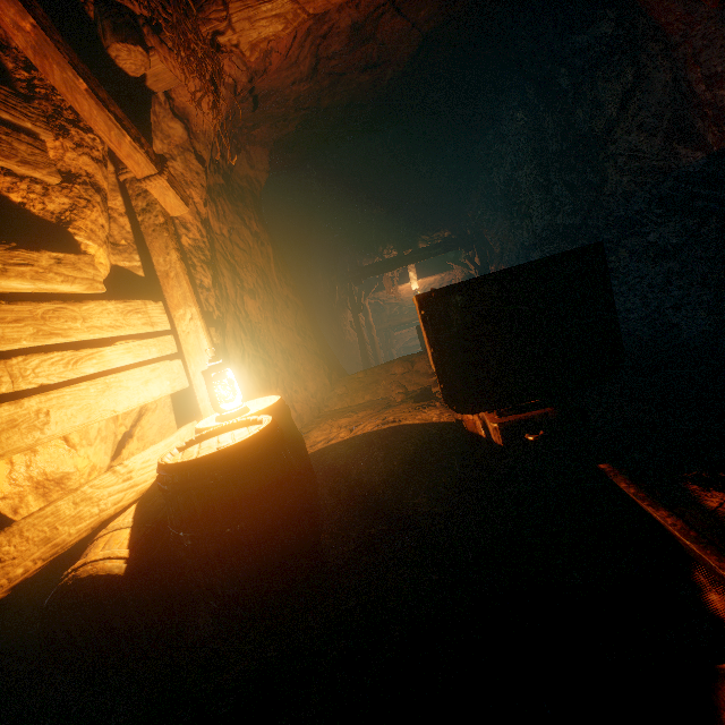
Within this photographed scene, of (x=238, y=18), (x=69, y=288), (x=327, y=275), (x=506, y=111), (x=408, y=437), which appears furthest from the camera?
(x=327, y=275)

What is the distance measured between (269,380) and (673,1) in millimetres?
5714

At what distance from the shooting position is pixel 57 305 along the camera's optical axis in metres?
2.08

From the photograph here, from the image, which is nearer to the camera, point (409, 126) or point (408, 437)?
point (408, 437)

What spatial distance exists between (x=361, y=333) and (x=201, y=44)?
30.3ft

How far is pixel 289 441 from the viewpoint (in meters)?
2.44

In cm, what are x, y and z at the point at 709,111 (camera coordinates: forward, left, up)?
(318, -304, 220)

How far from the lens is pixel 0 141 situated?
78.4 inches

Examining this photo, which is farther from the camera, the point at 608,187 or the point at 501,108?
the point at 501,108

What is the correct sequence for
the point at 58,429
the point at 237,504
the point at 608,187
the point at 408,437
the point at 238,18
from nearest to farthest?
the point at 237,504, the point at 58,429, the point at 238,18, the point at 408,437, the point at 608,187

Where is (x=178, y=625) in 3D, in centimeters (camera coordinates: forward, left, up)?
(180, 92, -131)

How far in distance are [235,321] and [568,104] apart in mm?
5473

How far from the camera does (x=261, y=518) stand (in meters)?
1.69

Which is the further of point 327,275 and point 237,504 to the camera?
point 327,275

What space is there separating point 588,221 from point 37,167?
644 centimetres

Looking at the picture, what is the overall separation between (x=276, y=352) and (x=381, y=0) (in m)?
4.47

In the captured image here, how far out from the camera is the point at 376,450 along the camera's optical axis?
3.74 meters

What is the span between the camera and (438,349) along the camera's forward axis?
7.05 ft

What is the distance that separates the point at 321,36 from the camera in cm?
400

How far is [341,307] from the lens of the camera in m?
11.4

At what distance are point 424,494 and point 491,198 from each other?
29.1ft

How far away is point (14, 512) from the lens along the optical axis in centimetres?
202

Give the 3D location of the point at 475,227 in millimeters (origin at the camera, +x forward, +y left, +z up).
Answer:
(10914, -3394, 4076)
